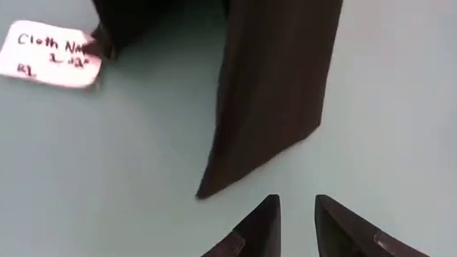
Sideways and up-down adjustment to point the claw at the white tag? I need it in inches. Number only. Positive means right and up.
-6, 2
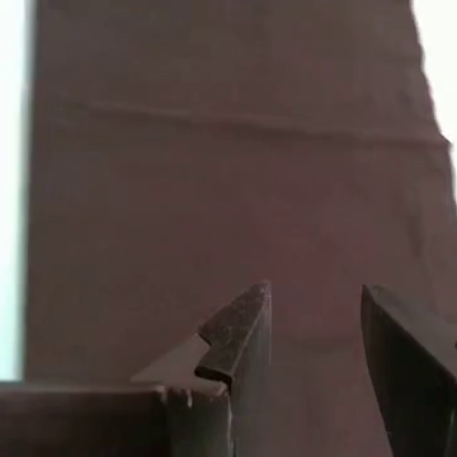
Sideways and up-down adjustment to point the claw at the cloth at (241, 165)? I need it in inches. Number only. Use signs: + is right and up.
-1, 1
